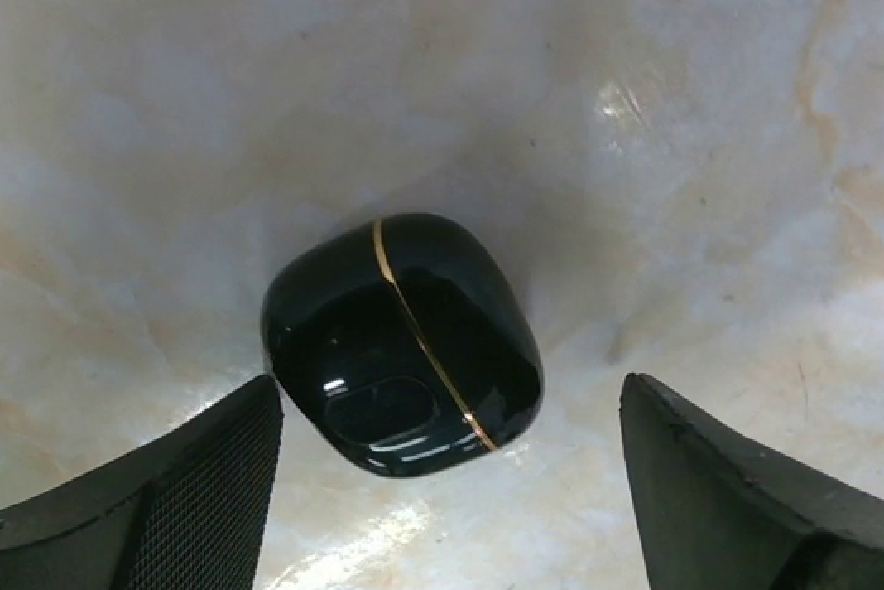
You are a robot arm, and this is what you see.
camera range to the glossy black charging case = 12.3 cm
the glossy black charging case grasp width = 4.4 cm
